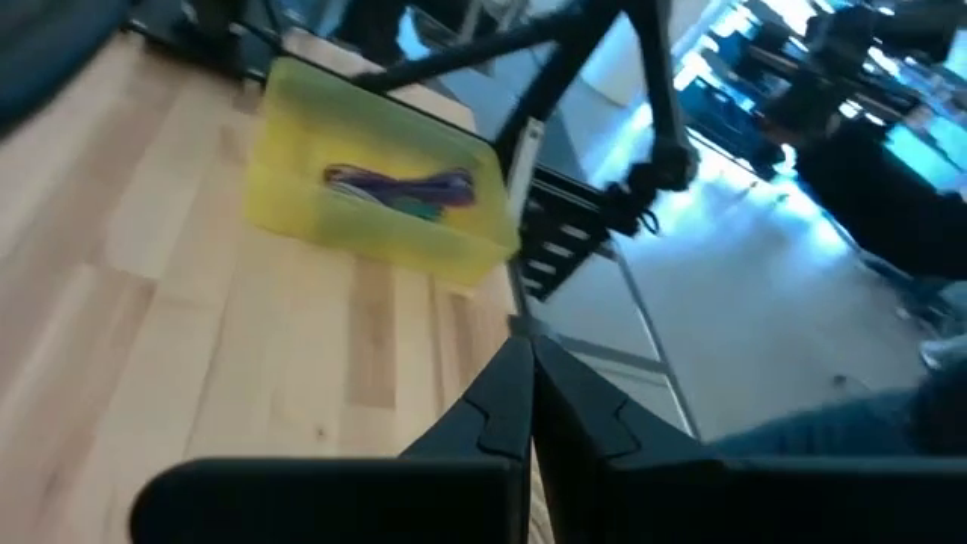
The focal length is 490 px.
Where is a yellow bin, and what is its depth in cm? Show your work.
Pixel: (334, 126)
Endpoints: (258, 138), (504, 207)
Size in pixels = √((504 − 258)² + (207 − 138)²) = 255 px
Actual size ≈ 26.4 cm
Distance from the camera = focal length × actual size / size in pixels = 490 × 26.4 / 255 = 50.7 cm
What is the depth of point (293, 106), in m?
0.510
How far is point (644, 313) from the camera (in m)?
2.508
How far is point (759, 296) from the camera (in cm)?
350.8
